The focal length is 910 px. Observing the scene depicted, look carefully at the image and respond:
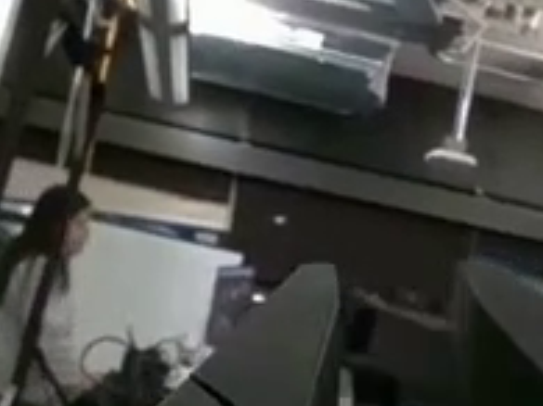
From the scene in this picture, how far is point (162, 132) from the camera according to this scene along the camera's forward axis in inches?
203.19

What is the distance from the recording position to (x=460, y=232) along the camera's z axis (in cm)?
505.4

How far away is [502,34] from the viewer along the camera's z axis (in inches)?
169.85

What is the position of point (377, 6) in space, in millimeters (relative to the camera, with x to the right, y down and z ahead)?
(507, -933, 4228)

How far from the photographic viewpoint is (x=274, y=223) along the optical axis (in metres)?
5.05

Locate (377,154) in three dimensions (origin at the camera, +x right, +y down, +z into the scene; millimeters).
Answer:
(613, -283, 5146)

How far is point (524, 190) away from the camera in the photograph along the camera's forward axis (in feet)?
16.77

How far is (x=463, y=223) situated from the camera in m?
5.06

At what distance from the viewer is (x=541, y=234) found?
5037 millimetres

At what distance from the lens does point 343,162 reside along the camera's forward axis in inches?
201.90

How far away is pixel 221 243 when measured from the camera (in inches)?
196.78

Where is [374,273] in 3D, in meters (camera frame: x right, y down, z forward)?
(0.577, 0.386, 4.990)

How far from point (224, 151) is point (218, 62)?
0.50 m
